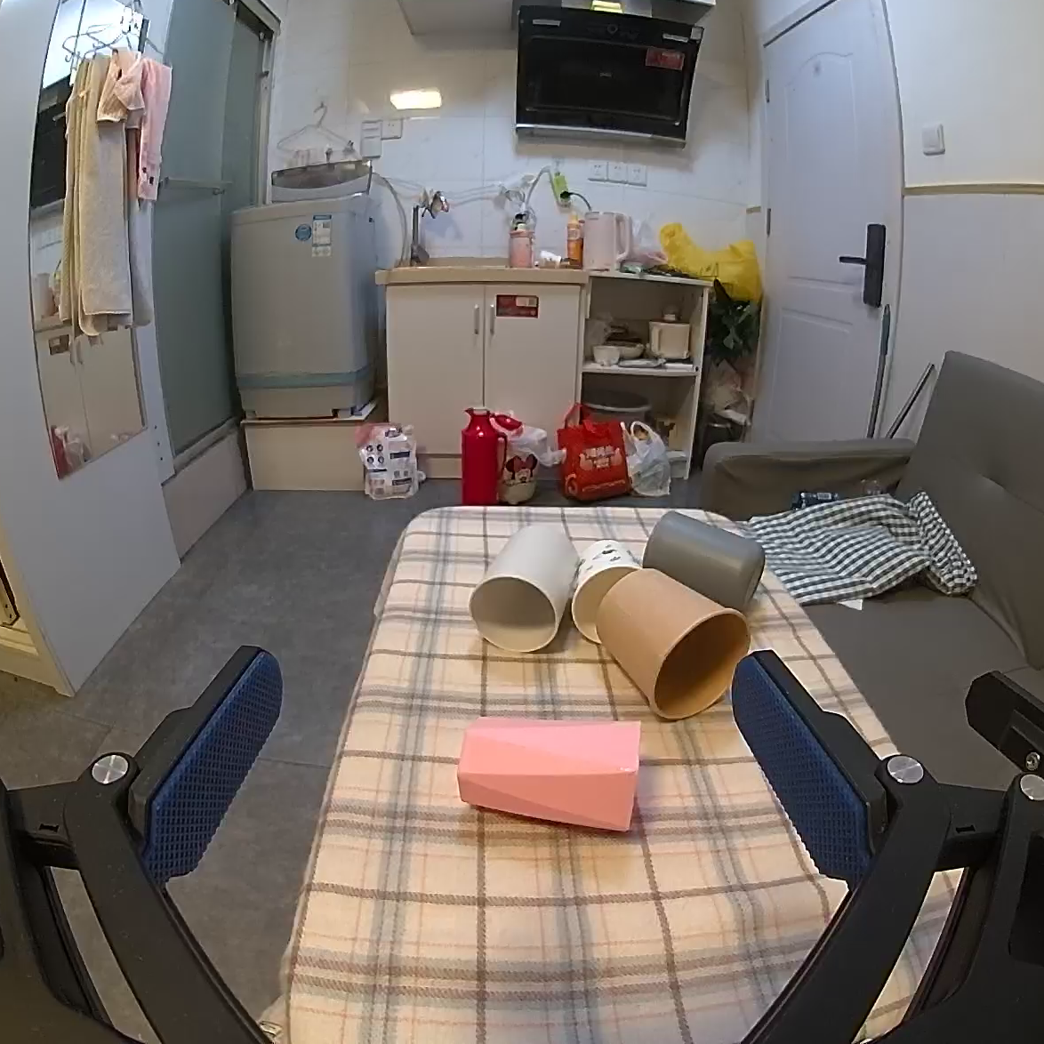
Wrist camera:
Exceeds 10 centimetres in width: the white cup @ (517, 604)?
no
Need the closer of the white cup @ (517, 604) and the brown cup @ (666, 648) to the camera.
the brown cup
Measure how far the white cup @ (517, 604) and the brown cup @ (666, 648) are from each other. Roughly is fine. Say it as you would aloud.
fourteen centimetres
